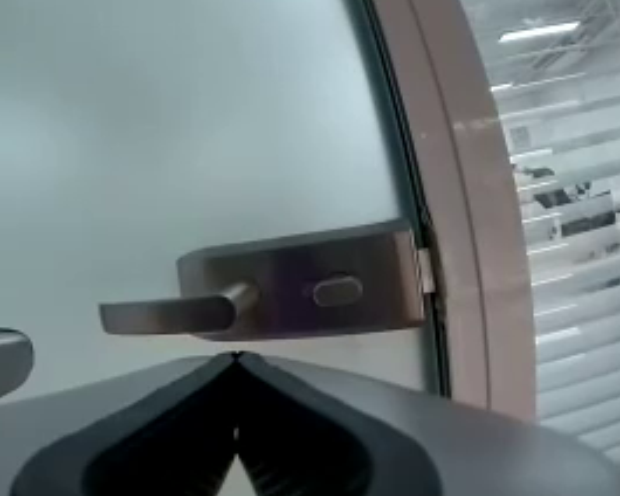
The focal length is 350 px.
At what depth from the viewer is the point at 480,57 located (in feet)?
0.678

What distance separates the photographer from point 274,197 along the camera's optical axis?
0.268m

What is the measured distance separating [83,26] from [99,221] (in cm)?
21.1

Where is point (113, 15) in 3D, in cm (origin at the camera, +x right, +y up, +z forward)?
(-19.1, 22.9, 26.6)

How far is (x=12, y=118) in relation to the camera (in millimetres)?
298

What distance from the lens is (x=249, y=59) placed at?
25.5cm

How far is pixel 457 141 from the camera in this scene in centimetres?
21.8

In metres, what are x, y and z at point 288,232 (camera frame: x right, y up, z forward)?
(-0.016, 0.011, 0.268)

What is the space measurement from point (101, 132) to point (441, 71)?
0.294 meters

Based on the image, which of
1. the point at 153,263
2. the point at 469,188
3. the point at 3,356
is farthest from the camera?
the point at 153,263

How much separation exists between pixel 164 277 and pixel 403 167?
0.212 meters

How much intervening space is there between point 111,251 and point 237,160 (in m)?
0.149

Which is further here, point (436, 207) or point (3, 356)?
point (436, 207)

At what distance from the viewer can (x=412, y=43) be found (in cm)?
21.4

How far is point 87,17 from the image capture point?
10.62 inches

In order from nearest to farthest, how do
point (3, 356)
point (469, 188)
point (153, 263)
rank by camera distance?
point (3, 356) < point (469, 188) < point (153, 263)

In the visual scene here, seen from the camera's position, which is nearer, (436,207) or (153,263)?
(436,207)

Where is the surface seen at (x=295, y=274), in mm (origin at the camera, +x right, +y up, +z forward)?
(-9, -19, 249)

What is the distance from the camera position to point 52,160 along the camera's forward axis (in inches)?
11.63

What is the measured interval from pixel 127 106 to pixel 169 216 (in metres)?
0.113

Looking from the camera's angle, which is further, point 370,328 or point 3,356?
point 370,328

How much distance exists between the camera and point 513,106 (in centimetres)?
22.1

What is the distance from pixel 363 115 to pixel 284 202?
8.8 centimetres
